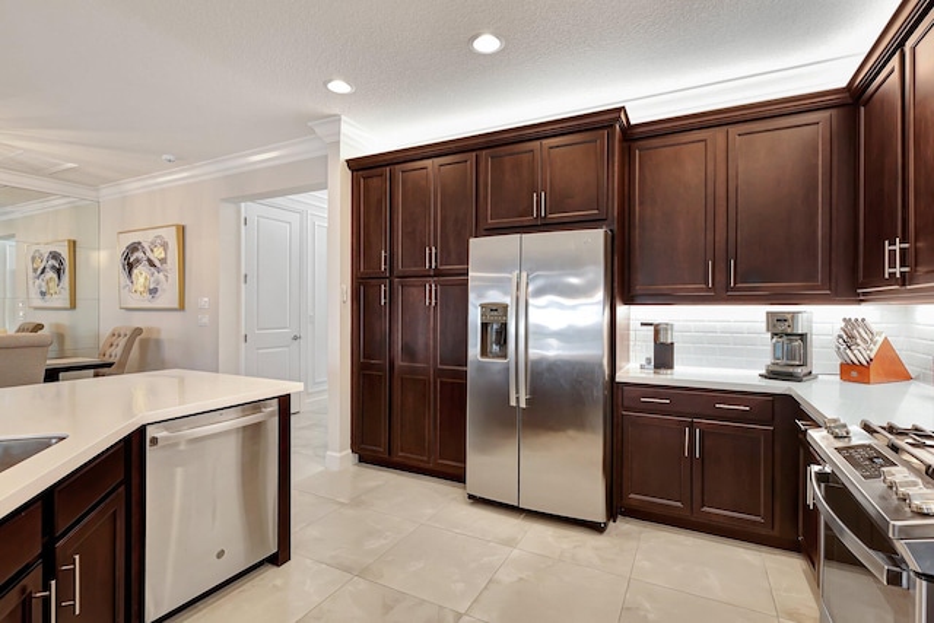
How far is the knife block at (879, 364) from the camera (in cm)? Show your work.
Edge pixels: (839, 375), (911, 375)
Real span ~ 37.2 cm
Span in pixels = 911 - 839 = 72 px
Focal length ~ 450 px
Depth = focal length * real span / span in pixels = 450 * 37.2 / 72 = 232.5 cm
